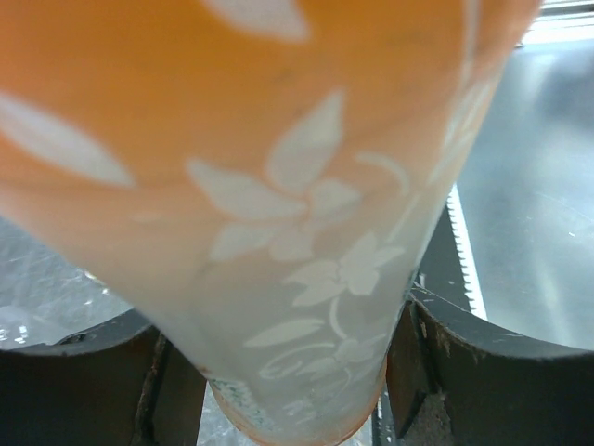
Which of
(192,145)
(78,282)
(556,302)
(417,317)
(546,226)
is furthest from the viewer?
(78,282)

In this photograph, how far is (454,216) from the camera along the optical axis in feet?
1.62

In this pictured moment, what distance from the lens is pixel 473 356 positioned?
63 mm

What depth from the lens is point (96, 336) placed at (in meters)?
0.08

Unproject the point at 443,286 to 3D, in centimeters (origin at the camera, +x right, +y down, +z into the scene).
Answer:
(17.1, 7.6, 44.1)

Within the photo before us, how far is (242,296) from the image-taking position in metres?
0.06

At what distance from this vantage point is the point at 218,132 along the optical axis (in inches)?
1.78

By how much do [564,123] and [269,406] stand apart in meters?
0.67

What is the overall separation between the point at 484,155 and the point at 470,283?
219 millimetres

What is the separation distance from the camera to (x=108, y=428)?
65mm

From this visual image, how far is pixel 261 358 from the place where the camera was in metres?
0.08

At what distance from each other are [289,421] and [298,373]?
3.1 cm

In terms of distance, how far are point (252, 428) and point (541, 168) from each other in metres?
0.56

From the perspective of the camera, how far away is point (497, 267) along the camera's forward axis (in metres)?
0.45

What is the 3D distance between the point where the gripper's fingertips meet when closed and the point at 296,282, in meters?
0.09

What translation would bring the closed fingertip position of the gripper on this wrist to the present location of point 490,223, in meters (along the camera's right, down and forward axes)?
(0.253, -0.020, 0.334)

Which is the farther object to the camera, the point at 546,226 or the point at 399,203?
the point at 546,226

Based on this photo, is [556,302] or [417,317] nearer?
[417,317]

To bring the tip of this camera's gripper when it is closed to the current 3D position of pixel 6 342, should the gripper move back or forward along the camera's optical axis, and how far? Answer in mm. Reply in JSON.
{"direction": "forward", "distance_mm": 166}

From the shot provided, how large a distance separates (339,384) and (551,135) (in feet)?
2.04

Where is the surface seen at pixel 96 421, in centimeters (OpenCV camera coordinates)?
(-3.5, 3.3, 6.1)

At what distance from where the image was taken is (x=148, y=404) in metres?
0.08

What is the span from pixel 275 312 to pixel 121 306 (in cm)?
48.3

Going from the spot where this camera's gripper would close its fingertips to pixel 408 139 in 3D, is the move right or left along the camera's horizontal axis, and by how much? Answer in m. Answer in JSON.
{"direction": "right", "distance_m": 0.016}

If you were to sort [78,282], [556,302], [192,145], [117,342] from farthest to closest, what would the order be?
[78,282] > [556,302] > [117,342] > [192,145]

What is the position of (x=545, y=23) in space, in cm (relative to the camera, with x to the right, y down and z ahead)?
(48.5, -40.0, 71.7)
